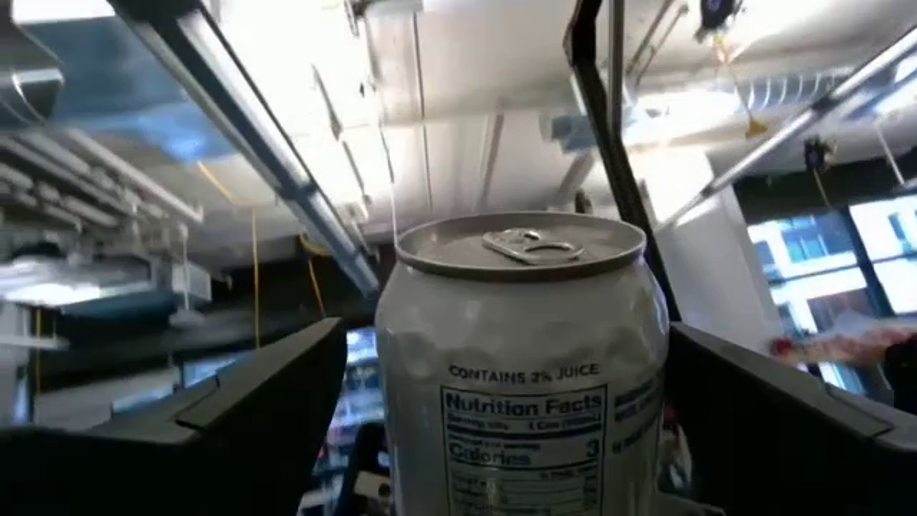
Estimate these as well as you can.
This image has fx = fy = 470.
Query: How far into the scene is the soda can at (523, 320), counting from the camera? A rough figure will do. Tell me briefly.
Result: Around 3 inches.
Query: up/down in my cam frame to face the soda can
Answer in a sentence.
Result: Head up to aim at the soda can.
